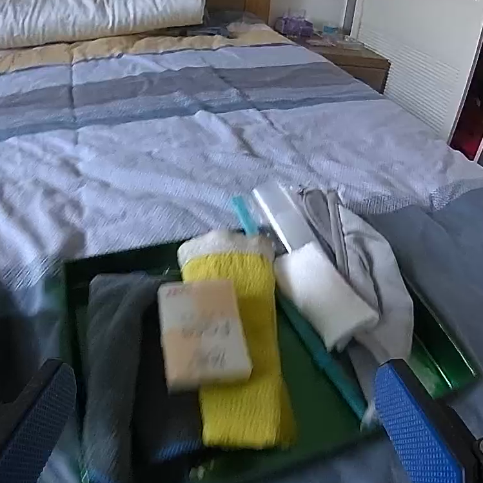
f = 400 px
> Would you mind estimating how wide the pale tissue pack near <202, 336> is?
5.6 centimetres
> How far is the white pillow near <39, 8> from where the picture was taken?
90.3 centimetres
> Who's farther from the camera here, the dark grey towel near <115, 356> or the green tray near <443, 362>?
The green tray
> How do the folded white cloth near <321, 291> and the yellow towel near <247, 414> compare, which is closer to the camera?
The yellow towel
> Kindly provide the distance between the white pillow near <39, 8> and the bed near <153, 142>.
77.5 centimetres
